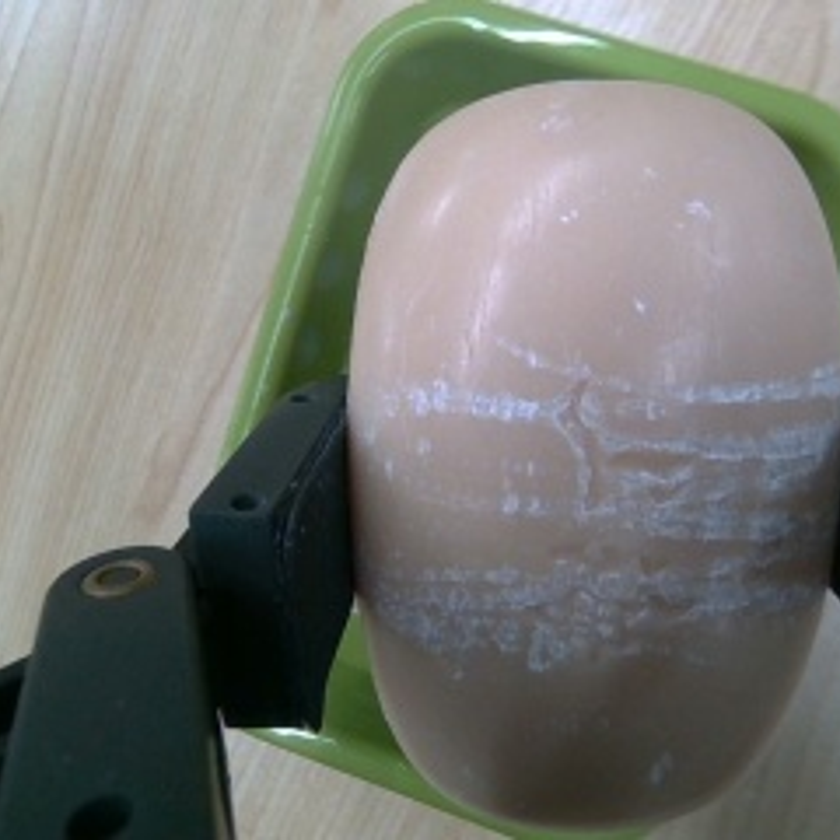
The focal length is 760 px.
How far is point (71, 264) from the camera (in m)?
0.169
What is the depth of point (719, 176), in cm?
7.3
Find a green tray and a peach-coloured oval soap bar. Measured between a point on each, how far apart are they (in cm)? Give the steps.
Green tray: at (456, 50), depth ≈ 12.3 cm
Peach-coloured oval soap bar: at (596, 404), depth ≈ 6.9 cm
Gap in the image plane ≈ 6.1 cm
Depth gap = 12.3 − 6.9 = 5.4 cm
Straight-line distance = √(gap in the image plane² + depth gap²) = √(6.1² + 5.4²) = 8.1 cm
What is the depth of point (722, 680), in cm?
7.6
